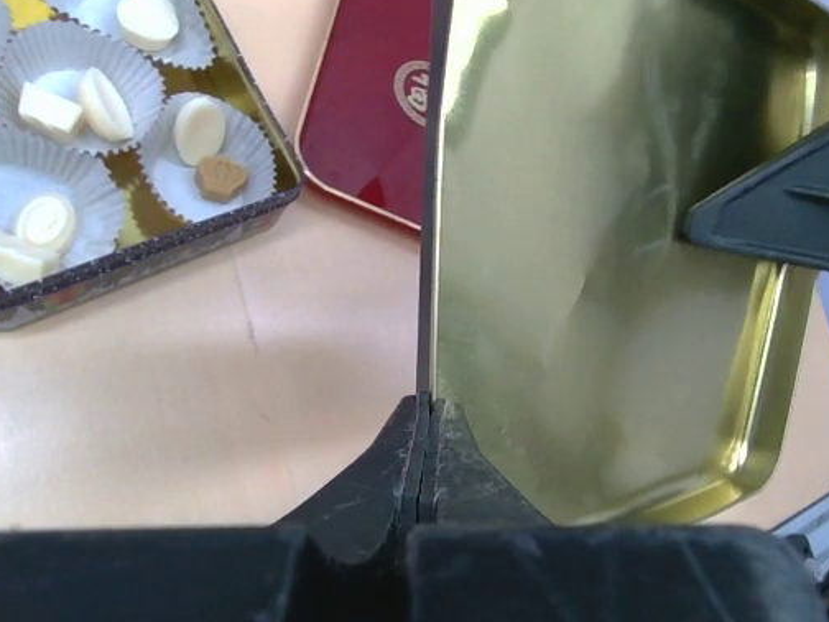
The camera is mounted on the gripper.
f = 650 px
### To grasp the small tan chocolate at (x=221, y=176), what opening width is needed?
27 mm.

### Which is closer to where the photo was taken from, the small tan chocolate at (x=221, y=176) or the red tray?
The small tan chocolate.

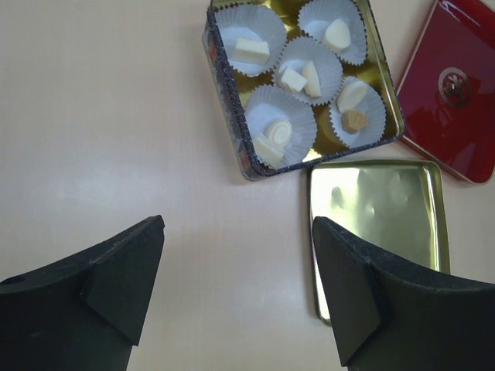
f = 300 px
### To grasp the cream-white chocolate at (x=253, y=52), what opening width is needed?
23 mm.

